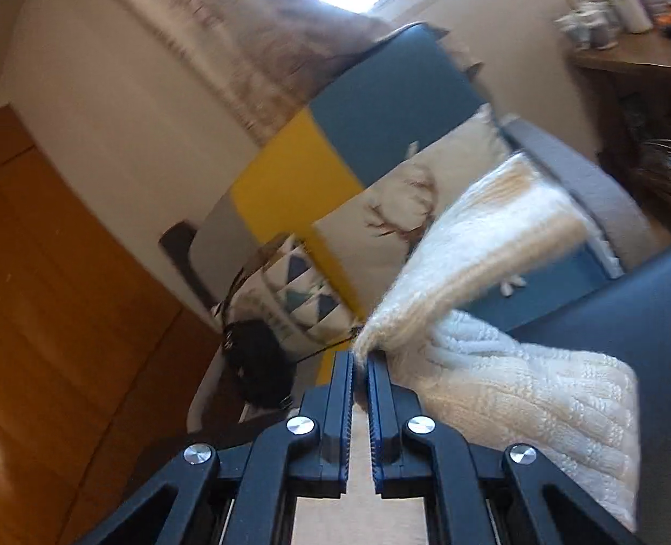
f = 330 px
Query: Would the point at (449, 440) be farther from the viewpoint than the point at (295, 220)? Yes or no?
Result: No.
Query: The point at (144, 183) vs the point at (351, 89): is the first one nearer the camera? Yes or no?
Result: No.
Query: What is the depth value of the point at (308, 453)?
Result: 72 millimetres.
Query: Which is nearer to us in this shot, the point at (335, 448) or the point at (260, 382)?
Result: The point at (335, 448).
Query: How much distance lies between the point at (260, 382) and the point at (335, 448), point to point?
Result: 904 millimetres.
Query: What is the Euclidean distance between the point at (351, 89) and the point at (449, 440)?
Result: 836 millimetres.
